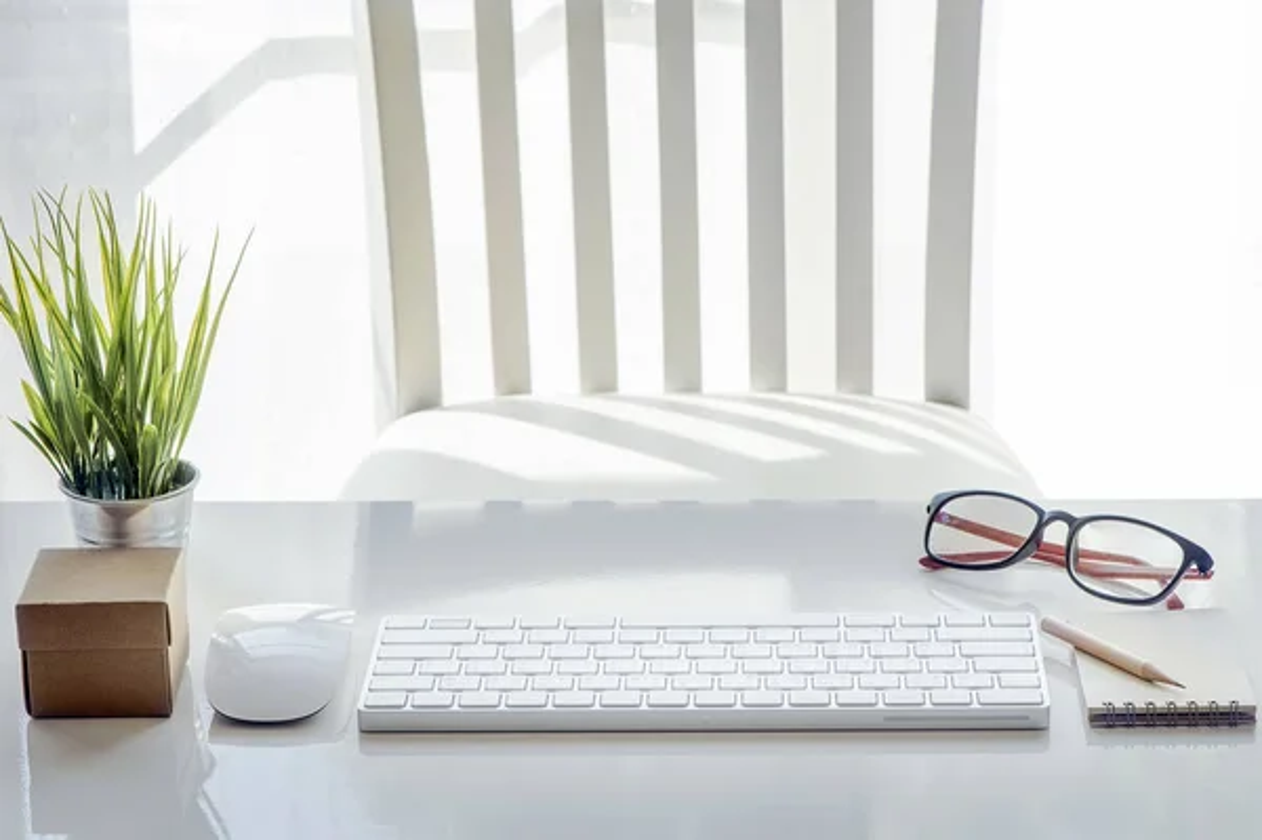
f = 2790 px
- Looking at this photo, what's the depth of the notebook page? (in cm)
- about 116.4 cm
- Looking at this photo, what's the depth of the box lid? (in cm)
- about 112.2 cm
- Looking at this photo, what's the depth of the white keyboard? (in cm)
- about 115.1 cm
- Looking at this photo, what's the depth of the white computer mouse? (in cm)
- about 114.3 cm
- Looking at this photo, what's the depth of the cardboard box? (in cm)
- about 112.7 cm
